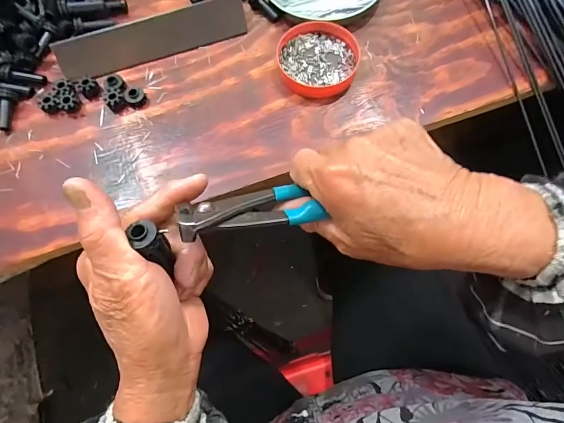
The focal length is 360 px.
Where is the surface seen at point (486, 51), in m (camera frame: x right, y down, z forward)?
(0.212, -0.166, 0.377)

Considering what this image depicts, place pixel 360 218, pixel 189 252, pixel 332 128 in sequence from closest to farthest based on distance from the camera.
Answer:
pixel 360 218 → pixel 189 252 → pixel 332 128

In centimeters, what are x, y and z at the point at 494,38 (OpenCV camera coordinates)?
(22.3, -18.2, 38.2)

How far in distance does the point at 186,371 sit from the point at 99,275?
0.080 m

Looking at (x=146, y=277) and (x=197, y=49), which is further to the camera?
(x=197, y=49)

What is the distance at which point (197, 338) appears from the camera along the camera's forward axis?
0.235 m

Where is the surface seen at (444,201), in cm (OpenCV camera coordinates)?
(8.3, -0.5, 18.7)

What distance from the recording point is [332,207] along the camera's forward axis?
0.658 feet

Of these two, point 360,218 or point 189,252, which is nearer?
point 360,218

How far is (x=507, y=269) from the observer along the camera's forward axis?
18.5 cm

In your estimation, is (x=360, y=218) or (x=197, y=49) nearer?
(x=360, y=218)

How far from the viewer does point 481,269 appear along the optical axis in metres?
0.190

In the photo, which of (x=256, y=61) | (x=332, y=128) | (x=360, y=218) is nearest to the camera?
(x=360, y=218)

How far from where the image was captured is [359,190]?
0.191 meters

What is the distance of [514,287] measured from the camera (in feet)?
0.691

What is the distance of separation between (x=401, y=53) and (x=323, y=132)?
0.131 metres

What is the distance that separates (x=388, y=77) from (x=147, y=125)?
0.244 metres

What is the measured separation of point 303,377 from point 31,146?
44.9 cm

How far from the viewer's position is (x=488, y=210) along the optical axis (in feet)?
0.608

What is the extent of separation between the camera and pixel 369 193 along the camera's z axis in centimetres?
19.1

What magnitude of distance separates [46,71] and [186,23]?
0.152m

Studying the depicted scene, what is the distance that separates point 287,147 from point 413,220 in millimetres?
178

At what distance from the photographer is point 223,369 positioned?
55.7 centimetres
